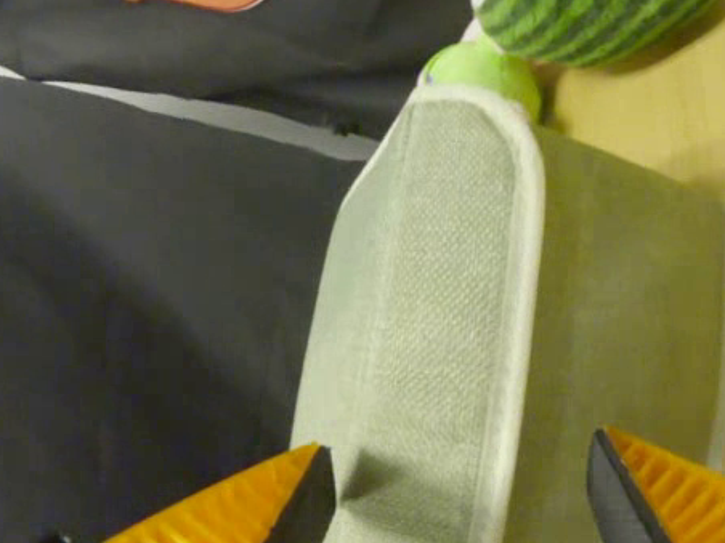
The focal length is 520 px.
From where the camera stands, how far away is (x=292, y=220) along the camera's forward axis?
1.028m

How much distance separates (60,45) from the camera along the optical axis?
0.779 metres

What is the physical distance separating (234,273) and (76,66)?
598 millimetres

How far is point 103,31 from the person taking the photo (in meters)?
0.737

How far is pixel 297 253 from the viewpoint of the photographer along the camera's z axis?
3.391 feet

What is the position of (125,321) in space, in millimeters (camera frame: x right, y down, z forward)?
(-508, 128, 1015)

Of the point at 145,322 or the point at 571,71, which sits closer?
the point at 571,71

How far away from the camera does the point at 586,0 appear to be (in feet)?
0.784

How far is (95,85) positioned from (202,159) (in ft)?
1.047

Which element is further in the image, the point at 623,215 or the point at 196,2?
the point at 196,2

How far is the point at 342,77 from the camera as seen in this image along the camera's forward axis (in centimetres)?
76.2

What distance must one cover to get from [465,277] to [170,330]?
98.9 cm

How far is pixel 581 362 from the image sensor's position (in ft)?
0.522

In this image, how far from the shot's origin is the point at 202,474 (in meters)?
1.031

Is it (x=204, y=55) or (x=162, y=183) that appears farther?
(x=162, y=183)

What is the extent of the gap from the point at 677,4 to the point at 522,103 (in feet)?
0.703

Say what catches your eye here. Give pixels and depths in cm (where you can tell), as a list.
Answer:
- flat padded panel (414, 356): 15.2 cm
- storage box (520, 325)

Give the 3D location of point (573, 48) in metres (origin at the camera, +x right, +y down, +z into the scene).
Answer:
(0.134, -0.168, 0.289)
